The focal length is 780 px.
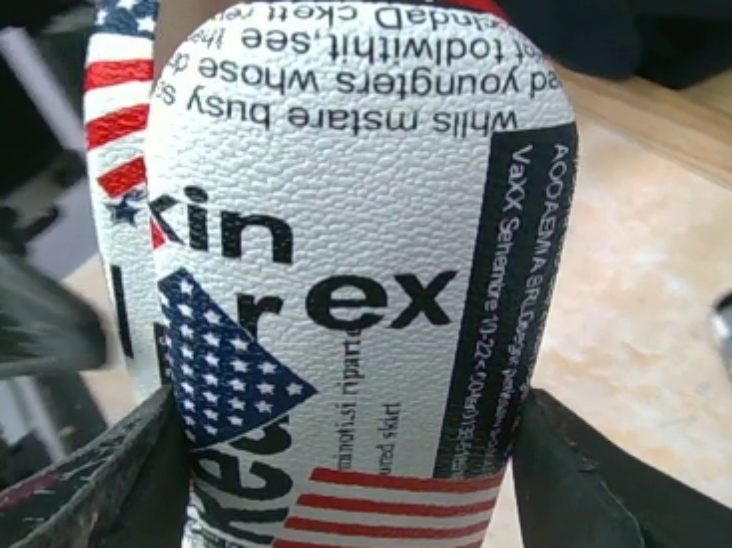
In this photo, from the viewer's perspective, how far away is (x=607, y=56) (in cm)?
51.4

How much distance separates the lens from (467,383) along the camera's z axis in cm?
12.4

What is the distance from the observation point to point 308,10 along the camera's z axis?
9.5 centimetres

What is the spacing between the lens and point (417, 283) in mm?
111

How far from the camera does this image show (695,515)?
0.278ft

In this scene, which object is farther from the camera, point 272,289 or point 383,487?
point 383,487

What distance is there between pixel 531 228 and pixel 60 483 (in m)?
0.070

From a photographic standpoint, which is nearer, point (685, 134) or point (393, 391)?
point (393, 391)

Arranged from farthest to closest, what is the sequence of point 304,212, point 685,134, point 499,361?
1. point 685,134
2. point 499,361
3. point 304,212

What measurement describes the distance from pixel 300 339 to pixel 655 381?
39.8 cm

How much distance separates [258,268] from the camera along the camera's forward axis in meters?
0.108

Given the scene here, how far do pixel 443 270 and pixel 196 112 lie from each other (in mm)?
39

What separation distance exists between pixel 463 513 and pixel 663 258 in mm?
419

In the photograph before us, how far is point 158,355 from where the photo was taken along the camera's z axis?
13.0 centimetres

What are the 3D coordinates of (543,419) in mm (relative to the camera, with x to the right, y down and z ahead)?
(29, 24, 127)

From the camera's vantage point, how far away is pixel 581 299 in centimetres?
52.0

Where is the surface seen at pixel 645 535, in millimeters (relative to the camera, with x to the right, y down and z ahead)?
(30, 28, 81)

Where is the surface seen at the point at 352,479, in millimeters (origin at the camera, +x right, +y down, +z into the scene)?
(-2, 35, 132)

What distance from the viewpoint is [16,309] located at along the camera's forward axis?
0.132m

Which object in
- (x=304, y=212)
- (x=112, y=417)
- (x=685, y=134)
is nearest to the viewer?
(x=304, y=212)

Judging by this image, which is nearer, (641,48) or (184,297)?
(184,297)

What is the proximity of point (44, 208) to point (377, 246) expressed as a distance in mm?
146
